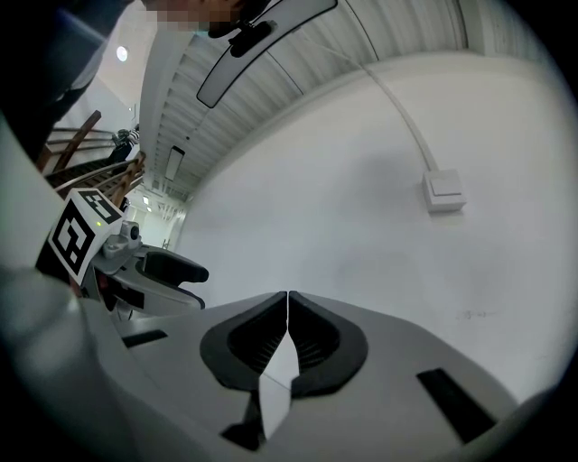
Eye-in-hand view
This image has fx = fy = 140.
**Question:** is the camera less than 100 cm away from pixel (193, 189)
Write 1 for yes and 0 for no.
**Answer:** 0

**Question:** Judge whether pixel (343, 296) lies more than 10 cm away from the camera. Write 1 for yes and 0 for no.
**Answer:** 1

**Question:** Depth estimate for pixel (206, 211), please. Use cm.
**Answer:** 137.2 cm.

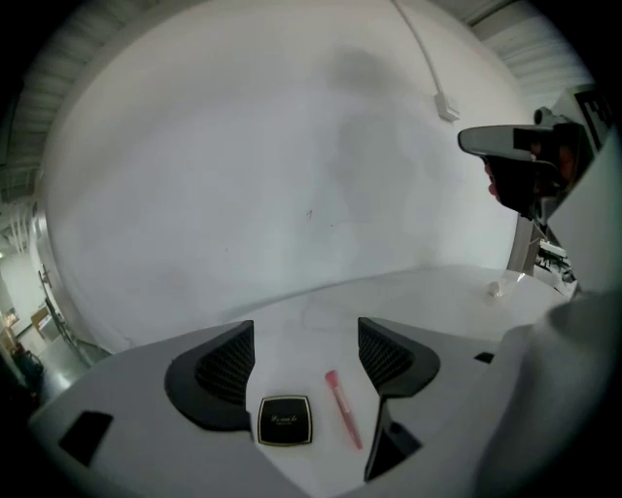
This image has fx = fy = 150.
**Question:** is the camera less than 40 cm away from pixel (336, 369)
Write 1 for yes and 0 for no.
**Answer:** 1

**Question:** Judge whether pixel (310, 195) lies more than 17 cm away from the camera. Write 1 for yes and 0 for no.
**Answer:** 1

**Question:** Depth estimate for pixel (406, 184), please. Use cm.
**Answer:** 37.4 cm.

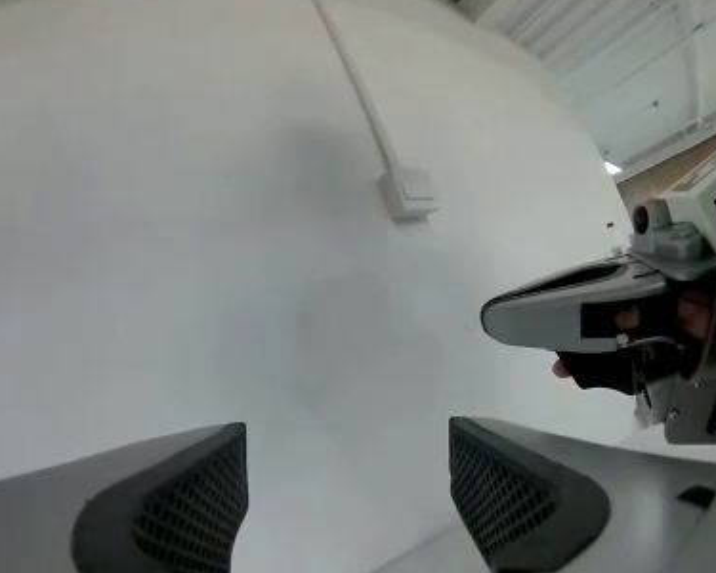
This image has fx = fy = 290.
**Question:** is the camera less than 150 cm away from pixel (340, 14)
Write 1 for yes and 0 for no.
**Answer:** 1

**Question:** Judge whether pixel (161, 510) lies more than 2 cm away from the camera. Write 1 for yes and 0 for no.
**Answer:** 1

**Question:** Depth estimate for pixel (186, 63), please. Use cm.
**Answer:** 40.8 cm.

